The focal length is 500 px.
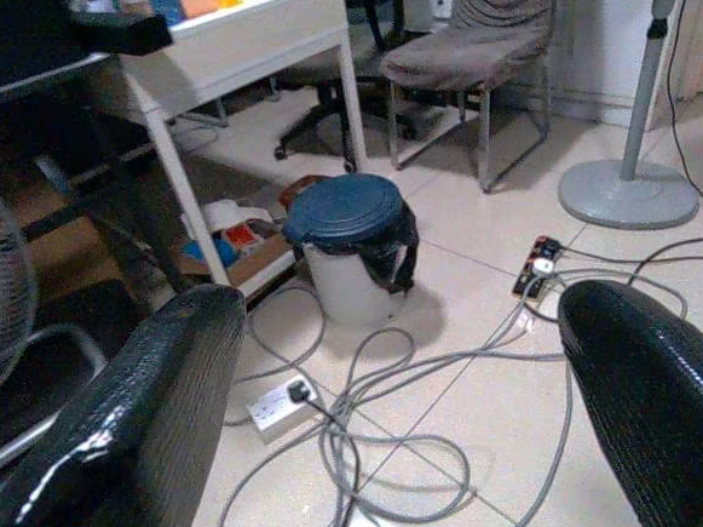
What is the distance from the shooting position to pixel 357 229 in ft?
3.185

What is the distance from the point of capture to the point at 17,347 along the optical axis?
64.6cm

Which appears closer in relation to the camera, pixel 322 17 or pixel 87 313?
pixel 87 313

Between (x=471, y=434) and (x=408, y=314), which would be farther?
(x=408, y=314)

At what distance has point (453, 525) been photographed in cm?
80.1

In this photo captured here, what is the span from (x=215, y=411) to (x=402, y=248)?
0.991m

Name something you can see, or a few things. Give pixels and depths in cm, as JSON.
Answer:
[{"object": "power strip", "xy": [535, 267], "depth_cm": 118.7}]

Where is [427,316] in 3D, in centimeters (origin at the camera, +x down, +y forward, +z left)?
(12.4, 116.1, -17.7)

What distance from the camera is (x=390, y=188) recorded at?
105.0 centimetres

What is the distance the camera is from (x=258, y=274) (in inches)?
47.04

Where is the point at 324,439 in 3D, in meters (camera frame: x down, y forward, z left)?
(0.336, 0.958, 0.051)

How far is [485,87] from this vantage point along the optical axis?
51.65 inches

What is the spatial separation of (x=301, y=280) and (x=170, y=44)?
687mm

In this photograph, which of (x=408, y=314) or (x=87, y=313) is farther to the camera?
(x=408, y=314)

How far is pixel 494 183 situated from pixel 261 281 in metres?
0.795

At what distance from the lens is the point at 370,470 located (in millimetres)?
895

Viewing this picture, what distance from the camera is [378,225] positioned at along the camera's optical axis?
978mm

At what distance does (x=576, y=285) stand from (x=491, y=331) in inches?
41.27
